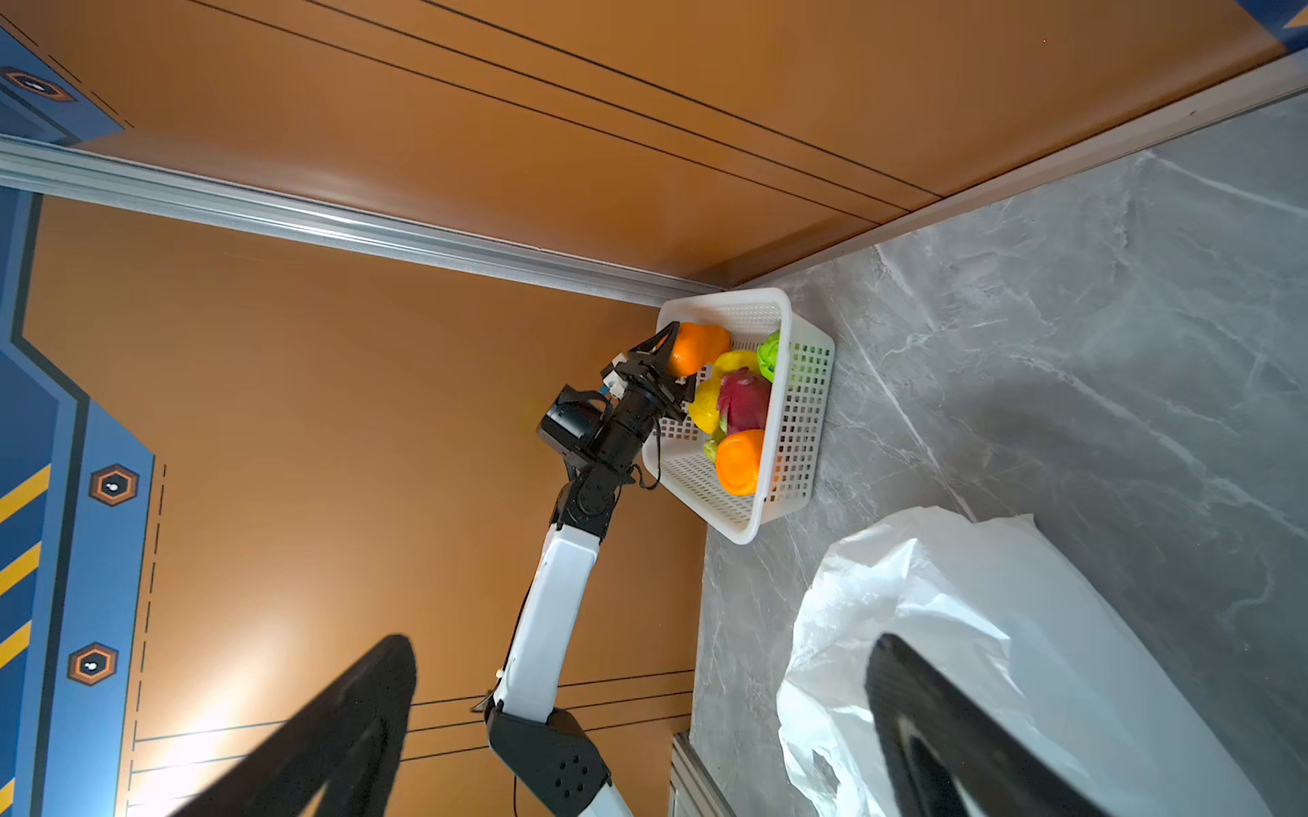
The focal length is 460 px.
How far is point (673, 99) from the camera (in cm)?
35.3
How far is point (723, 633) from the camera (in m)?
0.697
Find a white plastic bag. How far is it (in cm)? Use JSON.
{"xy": [978, 594], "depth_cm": 24.7}
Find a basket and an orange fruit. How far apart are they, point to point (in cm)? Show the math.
Basket: pixel (801, 398), depth ≈ 50.1 cm
Orange fruit: pixel (738, 463), depth ≈ 51.3 cm
Gap in the image plane ≈ 9.6 cm
Depth gap = 51.3 − 50.1 = 1.2 cm
Distance = √(gap in the image plane² + depth gap²) = √(9.6² + 1.2²) = 9.7 cm
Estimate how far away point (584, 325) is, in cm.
76.1
